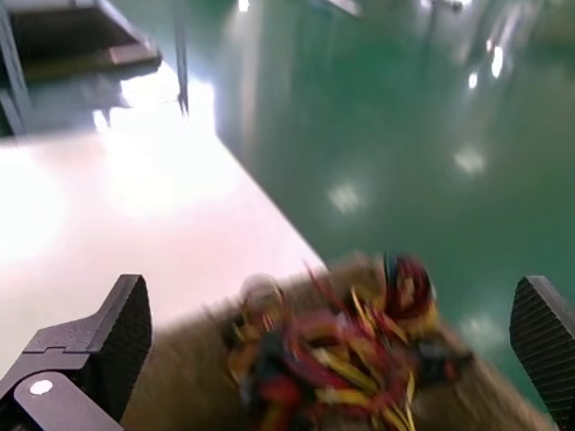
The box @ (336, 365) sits 0.326 metres from the camera.
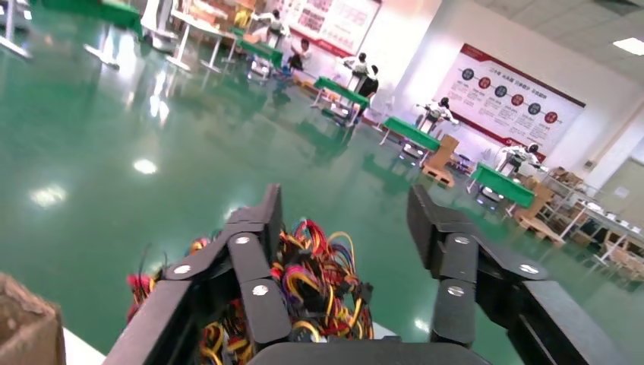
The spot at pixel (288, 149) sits 3.324 metres from the camera.
